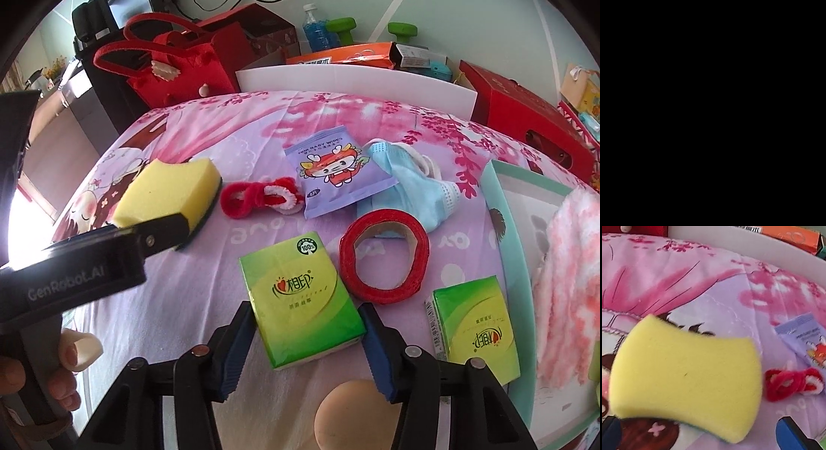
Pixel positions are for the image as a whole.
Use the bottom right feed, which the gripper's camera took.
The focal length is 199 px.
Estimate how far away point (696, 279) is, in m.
0.229
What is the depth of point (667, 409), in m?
0.114
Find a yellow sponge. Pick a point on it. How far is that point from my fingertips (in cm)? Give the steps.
Where the fingertips would meet: at (697, 415), depth ~ 13.1 cm
Yellow sponge: at (687, 390), depth ~ 11.9 cm
Forward = object depth - fingertip depth = 11.9 - 13.1 = -1.2 cm
Right of the fingertips ~ -0.6 cm
Down from the fingertips ~ -1.9 cm
Distance = sqrt(forward**2 + right**2 + down**2) = sqrt((-1.2)**2 + (-0.6)**2 + (-1.9)**2) = 2.3 cm
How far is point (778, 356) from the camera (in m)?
0.183
